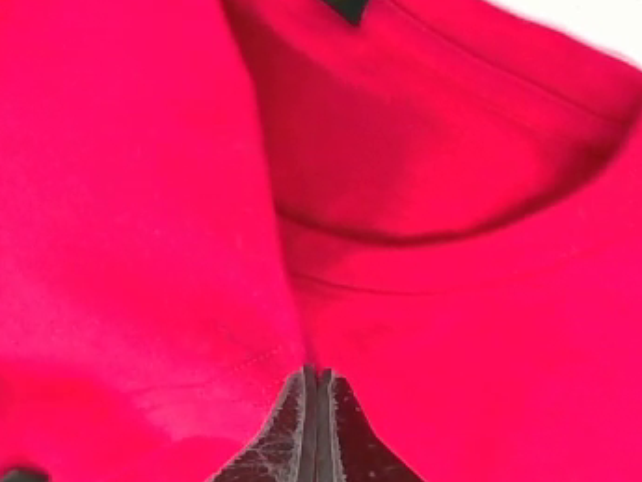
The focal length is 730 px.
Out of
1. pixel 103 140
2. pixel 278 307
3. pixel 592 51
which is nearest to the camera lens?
pixel 592 51

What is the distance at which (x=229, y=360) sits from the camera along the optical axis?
21.4 centimetres

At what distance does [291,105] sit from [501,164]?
0.062 meters

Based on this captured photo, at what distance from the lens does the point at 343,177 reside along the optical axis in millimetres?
213

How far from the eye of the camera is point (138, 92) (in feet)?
0.720

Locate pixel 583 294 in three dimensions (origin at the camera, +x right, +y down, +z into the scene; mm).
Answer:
(70, 15, 194)

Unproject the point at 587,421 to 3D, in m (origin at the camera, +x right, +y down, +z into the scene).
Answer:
(0.077, 0.052, 0.206)

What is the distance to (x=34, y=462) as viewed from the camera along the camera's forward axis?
9.82 inches

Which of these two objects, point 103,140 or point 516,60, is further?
point 103,140

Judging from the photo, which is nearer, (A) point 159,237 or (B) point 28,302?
(A) point 159,237

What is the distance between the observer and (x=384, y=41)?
19.6 centimetres

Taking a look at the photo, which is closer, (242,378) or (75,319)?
(242,378)

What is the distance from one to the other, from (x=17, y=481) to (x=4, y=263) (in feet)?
0.251

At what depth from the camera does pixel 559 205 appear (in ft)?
0.615

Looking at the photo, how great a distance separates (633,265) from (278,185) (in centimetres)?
10.3

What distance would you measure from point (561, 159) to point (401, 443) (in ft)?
0.342

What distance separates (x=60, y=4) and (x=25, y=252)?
0.281 feet

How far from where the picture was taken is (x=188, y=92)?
213mm

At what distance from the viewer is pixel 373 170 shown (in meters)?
0.209

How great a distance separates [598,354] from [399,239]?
0.064 metres

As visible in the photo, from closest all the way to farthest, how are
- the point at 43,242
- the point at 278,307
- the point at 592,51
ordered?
the point at 592,51 → the point at 278,307 → the point at 43,242

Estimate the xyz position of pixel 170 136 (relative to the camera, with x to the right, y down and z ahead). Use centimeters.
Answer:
(-4.5, -3.1, 21.8)

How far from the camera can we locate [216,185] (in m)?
0.212
